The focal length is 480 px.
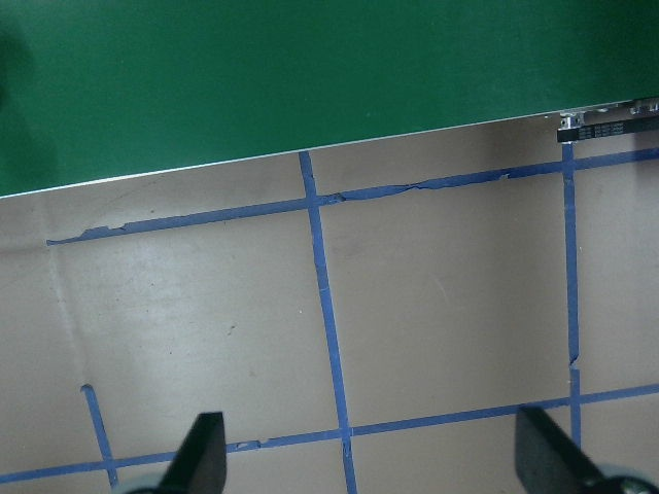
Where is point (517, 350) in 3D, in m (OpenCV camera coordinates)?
(0.185, 0.103, 0.478)

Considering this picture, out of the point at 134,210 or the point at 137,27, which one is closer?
the point at 137,27

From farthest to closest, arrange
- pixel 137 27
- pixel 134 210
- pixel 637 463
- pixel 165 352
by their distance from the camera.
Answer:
pixel 637 463 → pixel 165 352 → pixel 134 210 → pixel 137 27

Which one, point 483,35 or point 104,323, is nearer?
point 483,35

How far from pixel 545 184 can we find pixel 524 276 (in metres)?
0.089

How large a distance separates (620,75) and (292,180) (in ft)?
0.893

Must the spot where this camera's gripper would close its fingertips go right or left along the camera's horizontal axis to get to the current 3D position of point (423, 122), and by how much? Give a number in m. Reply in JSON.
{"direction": "right", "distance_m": 0.057}

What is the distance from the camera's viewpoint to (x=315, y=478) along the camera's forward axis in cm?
50.3

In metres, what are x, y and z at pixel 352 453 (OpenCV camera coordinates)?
(0.022, 0.215, 0.498)

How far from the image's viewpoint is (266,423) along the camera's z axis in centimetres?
48.9

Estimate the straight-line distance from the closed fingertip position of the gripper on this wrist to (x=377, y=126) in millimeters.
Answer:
249

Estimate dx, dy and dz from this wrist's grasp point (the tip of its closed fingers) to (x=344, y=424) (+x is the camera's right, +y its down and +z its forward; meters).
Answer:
(0.001, 0.124, 0.331)

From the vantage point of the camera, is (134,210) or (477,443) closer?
(134,210)

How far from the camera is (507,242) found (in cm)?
45.4

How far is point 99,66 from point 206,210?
0.147 metres

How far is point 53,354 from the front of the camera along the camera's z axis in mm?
468

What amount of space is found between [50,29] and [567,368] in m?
0.539

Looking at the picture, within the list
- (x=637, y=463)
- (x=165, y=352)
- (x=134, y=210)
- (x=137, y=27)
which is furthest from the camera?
(x=637, y=463)

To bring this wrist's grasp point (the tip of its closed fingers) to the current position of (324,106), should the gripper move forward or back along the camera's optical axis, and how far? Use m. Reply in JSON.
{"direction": "forward", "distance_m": 0.194}

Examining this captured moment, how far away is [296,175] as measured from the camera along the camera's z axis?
43.7cm

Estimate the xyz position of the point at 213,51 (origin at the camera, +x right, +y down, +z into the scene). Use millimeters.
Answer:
(-85, -141, 345)

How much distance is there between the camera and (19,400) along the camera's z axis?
0.478 meters

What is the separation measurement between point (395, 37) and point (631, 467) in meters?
0.503

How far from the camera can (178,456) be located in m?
0.119

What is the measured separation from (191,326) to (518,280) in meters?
0.320

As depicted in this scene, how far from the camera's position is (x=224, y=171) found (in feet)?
1.427

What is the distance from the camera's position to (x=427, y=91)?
1.160ft
